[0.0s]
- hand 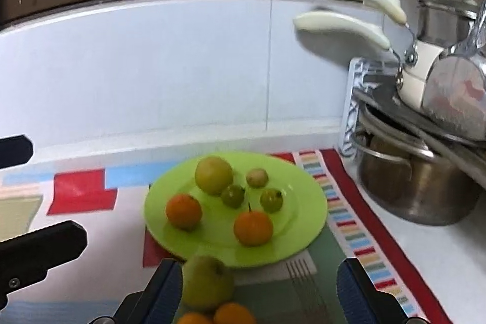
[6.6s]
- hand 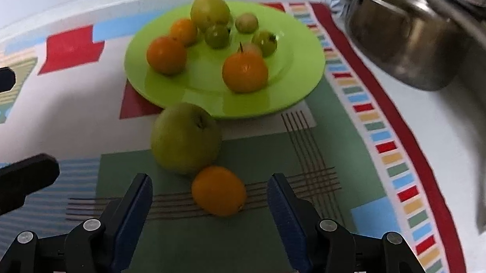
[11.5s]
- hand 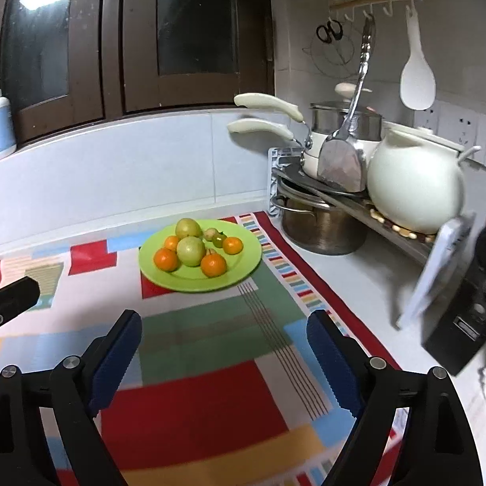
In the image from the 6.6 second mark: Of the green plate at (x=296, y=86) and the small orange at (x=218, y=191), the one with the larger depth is the green plate.
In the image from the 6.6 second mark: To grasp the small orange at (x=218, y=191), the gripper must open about 3.6 cm.
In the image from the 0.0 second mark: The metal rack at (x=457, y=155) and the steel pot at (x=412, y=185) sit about 8.8 cm from each other.
